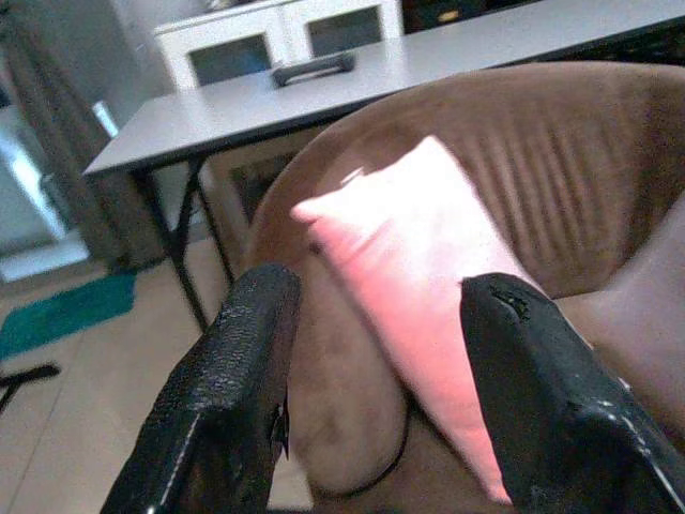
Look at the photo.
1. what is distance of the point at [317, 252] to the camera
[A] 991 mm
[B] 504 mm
[B] 504 mm
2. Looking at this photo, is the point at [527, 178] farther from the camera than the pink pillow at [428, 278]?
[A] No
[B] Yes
[B] Yes
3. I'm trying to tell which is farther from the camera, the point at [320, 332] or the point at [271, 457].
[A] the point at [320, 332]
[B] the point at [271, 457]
[A] the point at [320, 332]
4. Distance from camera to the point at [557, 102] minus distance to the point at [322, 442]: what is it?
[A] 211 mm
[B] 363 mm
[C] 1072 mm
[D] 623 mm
[A] 211 mm
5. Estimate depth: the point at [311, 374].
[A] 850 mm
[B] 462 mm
[B] 462 mm
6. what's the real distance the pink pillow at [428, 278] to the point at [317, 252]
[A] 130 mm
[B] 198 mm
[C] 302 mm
[A] 130 mm
